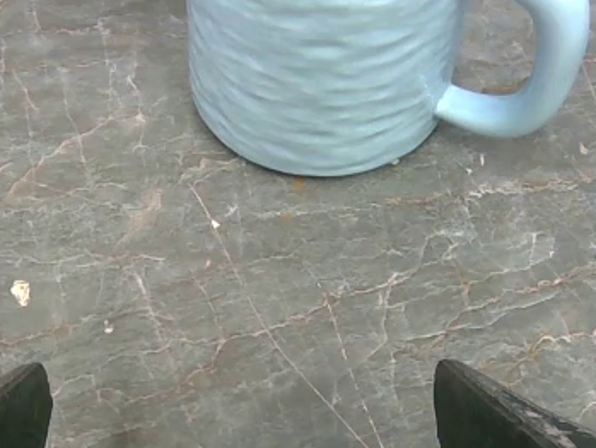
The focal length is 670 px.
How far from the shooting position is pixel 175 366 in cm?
20.7

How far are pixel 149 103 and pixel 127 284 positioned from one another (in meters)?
0.084

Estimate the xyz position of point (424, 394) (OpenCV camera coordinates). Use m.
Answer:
(0.039, 0.053, 0.205)

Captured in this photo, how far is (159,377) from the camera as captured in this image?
0.673ft

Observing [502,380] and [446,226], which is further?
[446,226]

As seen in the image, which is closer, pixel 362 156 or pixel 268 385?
pixel 268 385

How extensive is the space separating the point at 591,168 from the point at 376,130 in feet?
0.284

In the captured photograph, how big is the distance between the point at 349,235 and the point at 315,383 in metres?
0.057

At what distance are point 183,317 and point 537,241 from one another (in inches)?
4.94

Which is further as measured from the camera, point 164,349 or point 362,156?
point 362,156

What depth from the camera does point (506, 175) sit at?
256 millimetres

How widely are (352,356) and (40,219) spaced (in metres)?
0.122

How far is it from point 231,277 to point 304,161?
5.0 cm

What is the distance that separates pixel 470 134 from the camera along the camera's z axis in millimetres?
267

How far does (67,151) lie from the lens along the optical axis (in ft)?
0.839

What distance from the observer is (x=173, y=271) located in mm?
227

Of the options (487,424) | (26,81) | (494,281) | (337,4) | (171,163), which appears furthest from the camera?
(26,81)

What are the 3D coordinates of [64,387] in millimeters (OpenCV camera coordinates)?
(-74, 51, 202)

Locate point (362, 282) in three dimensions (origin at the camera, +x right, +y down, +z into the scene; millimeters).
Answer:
(22, 20, 227)

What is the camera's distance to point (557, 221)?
245 millimetres

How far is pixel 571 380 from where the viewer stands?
21.0 centimetres

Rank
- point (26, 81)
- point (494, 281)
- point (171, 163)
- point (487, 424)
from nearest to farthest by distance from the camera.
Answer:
point (487, 424)
point (494, 281)
point (171, 163)
point (26, 81)

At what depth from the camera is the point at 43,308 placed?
217 mm
